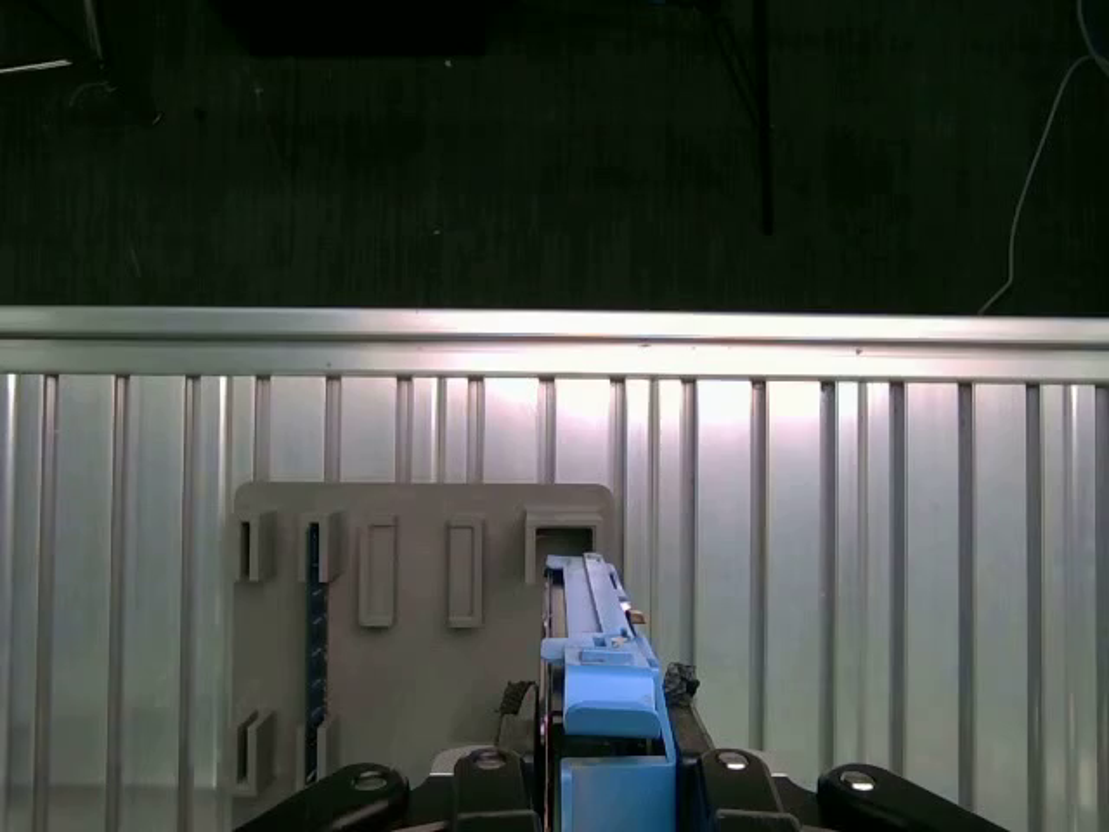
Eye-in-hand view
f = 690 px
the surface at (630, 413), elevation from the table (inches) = 0
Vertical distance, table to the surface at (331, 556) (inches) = 1
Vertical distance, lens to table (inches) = 15
